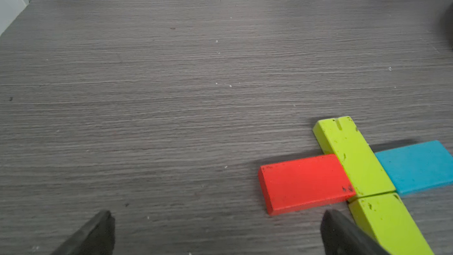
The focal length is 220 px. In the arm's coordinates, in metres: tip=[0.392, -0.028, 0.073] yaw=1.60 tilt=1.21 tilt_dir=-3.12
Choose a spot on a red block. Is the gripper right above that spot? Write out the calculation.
Red block: pixel (304, 187)
Spot straight below the gripper: (212, 252)
Error right in the image ~ 0.065 m
Error up in the image ~ 0.034 m
Image right, in the arm's axes = (cos(yaw), sin(yaw)) = (cos(1.60), sin(1.60)) = (-0.029, 1.000)
Image up, in the arm's axes = (-sin(yaw), cos(yaw)) = (-1.000, -0.029)
Move = error right * image right + error up * image up = 0.065 * (-0.029, 1.000) + 0.034 * (-1.000, -0.029) = (-0.036, 0.064) m
Goal = tip + move = (0.392, -0.028) + (-0.036, 0.064) = (0.356, 0.036) m
Length of the move = sqrt((-0.036)**2 + 0.064**2) = 0.073 m
Lined up (within 0.02 m)? 0.073 >= 0.02, so no
